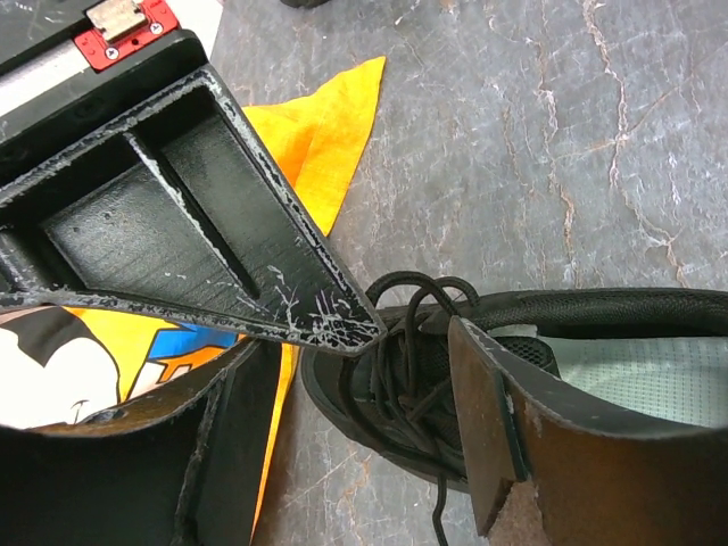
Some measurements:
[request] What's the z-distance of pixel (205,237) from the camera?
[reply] 0.110 m.
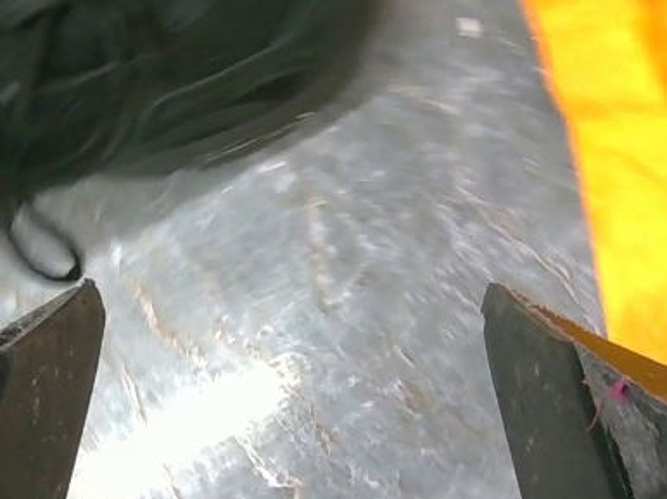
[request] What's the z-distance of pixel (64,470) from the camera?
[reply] 0.125 m.
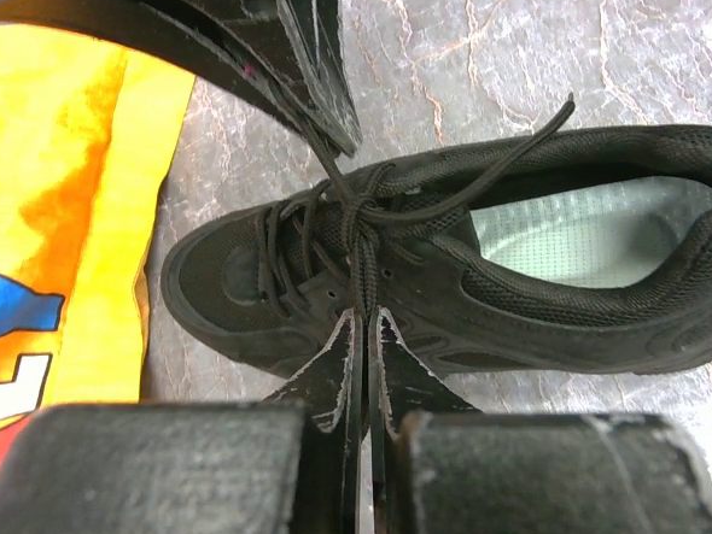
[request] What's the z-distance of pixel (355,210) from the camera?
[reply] 0.146 m.
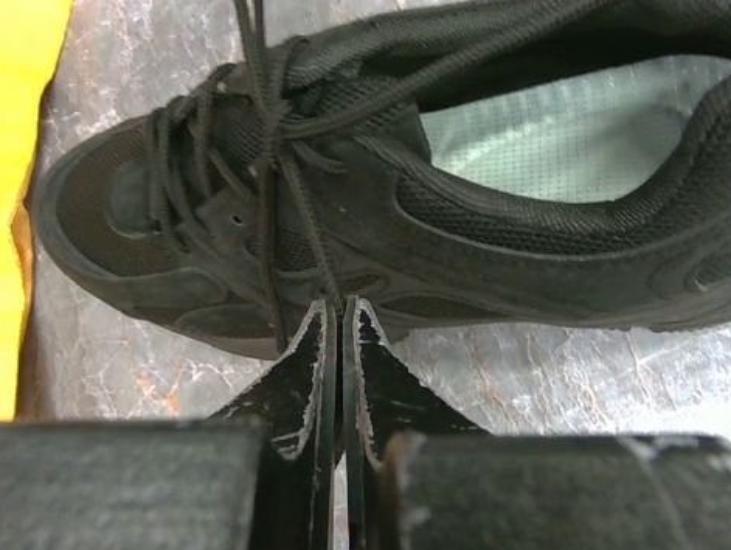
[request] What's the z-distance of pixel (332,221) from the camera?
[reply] 0.159 m.
